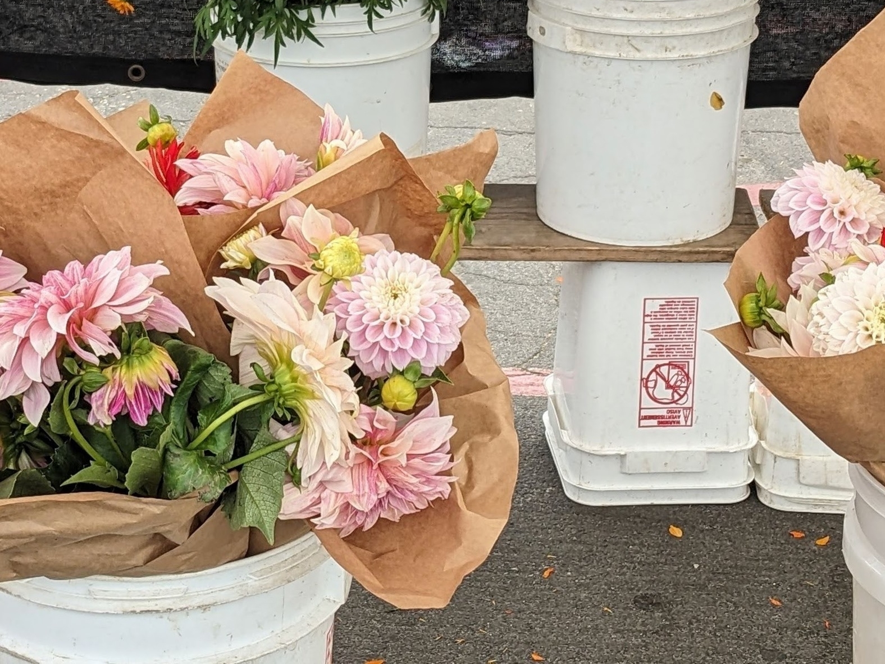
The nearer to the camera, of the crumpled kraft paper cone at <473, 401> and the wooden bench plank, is the crumpled kraft paper cone.
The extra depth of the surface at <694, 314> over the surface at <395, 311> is 1.1 meters.
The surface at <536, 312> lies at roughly 4.1 meters from the camera.
